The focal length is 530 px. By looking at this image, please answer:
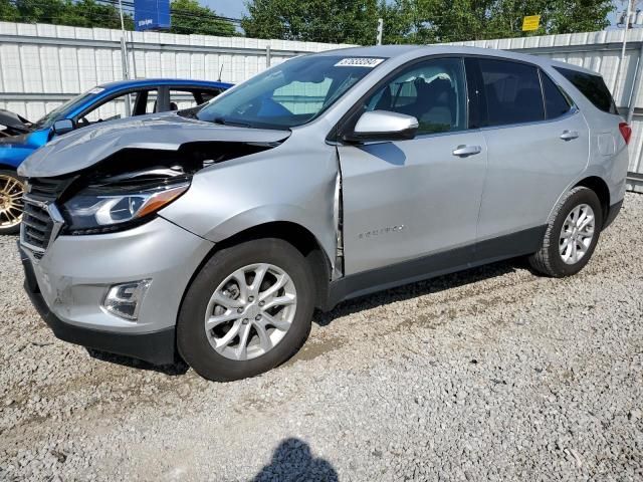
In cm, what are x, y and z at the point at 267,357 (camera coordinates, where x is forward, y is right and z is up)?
(296, -30, -66)

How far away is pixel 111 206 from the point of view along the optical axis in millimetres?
2473

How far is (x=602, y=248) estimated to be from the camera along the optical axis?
18.4 feet

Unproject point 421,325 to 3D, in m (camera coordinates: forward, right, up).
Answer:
(3.68, 0.70, -0.59)

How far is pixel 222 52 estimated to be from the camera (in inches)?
485

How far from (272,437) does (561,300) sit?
2.75 m

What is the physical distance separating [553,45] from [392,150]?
25.9 ft

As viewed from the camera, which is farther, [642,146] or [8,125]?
[642,146]

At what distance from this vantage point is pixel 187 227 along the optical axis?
2484 mm

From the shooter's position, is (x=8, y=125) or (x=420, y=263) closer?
(x=420, y=263)

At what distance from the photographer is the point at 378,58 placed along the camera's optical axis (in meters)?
3.41

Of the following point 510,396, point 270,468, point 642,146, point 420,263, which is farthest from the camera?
point 642,146

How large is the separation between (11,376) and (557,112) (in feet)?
13.8

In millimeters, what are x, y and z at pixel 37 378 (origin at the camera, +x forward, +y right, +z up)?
(2969, -1592, -769)

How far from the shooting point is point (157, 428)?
2.58 meters

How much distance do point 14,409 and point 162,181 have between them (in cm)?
140

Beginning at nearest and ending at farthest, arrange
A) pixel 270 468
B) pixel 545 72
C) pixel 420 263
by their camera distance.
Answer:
1. pixel 270 468
2. pixel 420 263
3. pixel 545 72

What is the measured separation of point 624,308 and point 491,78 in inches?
80.5

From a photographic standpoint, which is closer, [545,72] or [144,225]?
[144,225]

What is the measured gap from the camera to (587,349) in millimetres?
3441

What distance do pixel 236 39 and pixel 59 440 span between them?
11.6 meters

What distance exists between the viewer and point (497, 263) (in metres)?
5.01

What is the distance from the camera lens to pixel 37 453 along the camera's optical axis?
2.39 metres
